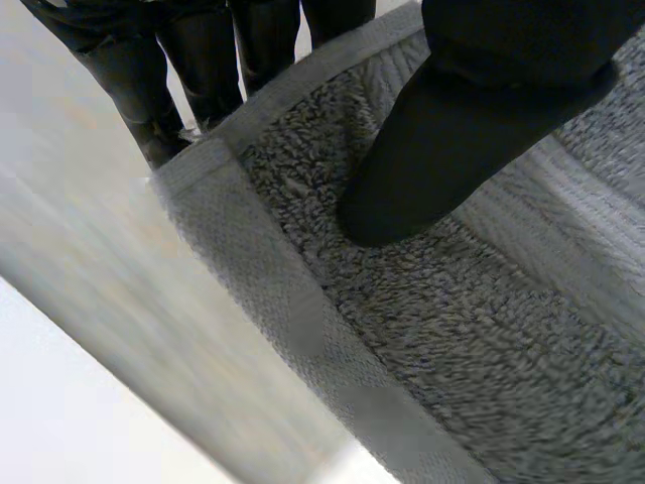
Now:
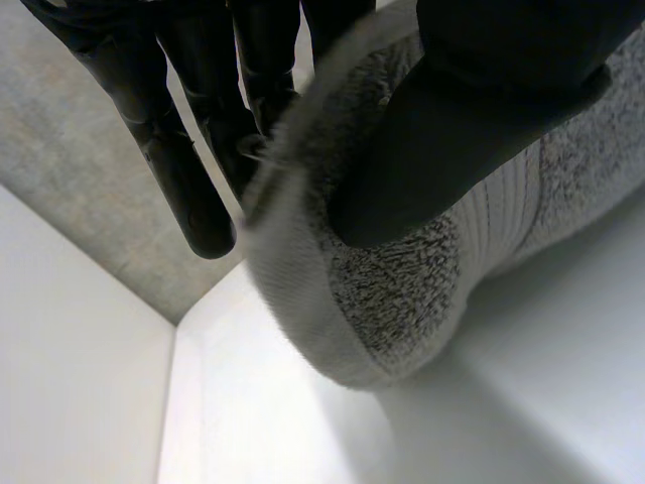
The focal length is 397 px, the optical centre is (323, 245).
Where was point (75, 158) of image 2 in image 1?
[174, 319]
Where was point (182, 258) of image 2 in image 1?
[295, 427]
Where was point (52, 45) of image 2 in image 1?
[156, 200]
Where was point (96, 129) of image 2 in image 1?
[197, 284]
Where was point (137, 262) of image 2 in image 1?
[242, 435]
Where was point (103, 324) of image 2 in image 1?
out of view
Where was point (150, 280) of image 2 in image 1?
[257, 457]
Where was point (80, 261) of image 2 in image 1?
[178, 445]
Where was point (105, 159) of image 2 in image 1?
[207, 317]
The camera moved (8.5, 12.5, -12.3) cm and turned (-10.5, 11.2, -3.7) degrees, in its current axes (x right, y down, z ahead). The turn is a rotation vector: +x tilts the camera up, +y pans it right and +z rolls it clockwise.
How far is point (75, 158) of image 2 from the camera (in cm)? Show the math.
Match in image 1: (174, 319)
Lens distortion: small
Without the rotation = (174, 319) rotated by (10.5, -11.2, 3.7) degrees = (78, 236)
Parallax in y = 236 − 158 = 78 px
Pixels from centre = 236 − 245 = -9 px
Depth = (focal length × move down − pixels from centre × move ahead) ÷ parallax = (397 × 12.5 − (-9) × (-12.3)) ÷ 78 = (4962.5 − 110.7) ÷ 78 = 4851.8 ÷ 78 = 62.2 cm
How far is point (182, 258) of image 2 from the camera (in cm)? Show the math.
Match in image 1: (295, 427)
Lens distortion: small
Without the rotation = (295, 427) rotated by (10.5, -11.2, 3.7) degrees = (210, 345)
Parallax in y = 345 − 258 = 87 px
Pixels from centre = 345 − 245 = 100 px
Depth = (focal length × move down − pixels from centre × move ahead) ÷ parallax = (397 × 12.5 − 100 × (-12.3)) ÷ 87 = (4962.5 − (-1230)) ÷ 87 = 6192.5 ÷ 87 = 71.2 cm
